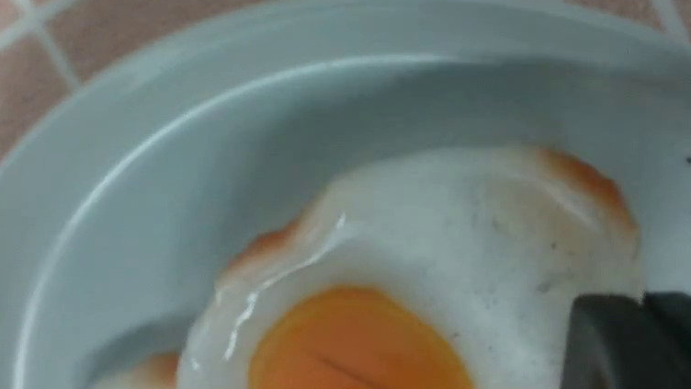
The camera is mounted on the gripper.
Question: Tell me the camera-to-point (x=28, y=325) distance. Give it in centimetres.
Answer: Around 15.7 cm.

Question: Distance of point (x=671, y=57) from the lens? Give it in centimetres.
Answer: Around 12.3 cm.

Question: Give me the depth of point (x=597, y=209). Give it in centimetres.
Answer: Around 11.7 cm.

